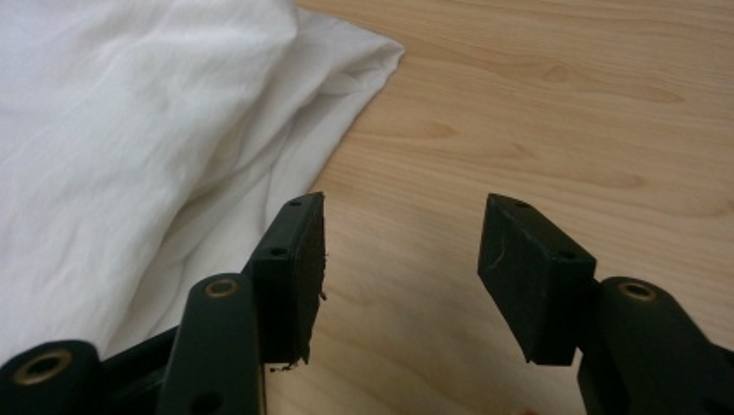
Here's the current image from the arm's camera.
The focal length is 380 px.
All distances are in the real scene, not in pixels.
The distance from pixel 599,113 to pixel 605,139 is 17 millimetres.
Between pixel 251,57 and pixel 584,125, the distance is 161 millimetres.
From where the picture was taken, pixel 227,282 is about 71 millimetres away.
